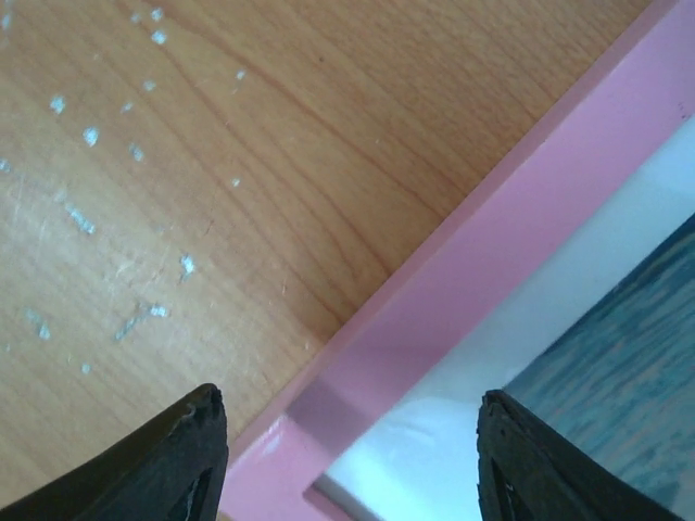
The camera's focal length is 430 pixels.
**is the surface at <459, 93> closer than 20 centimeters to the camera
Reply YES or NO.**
YES

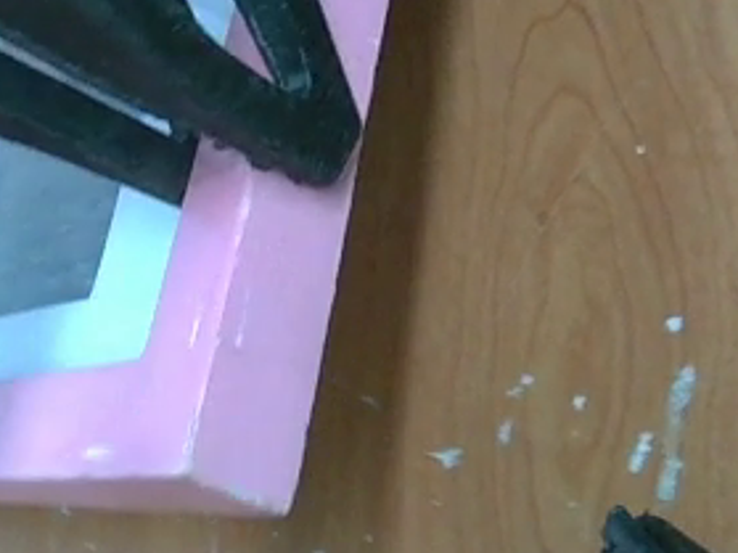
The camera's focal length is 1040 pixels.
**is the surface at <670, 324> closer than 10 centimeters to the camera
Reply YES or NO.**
NO

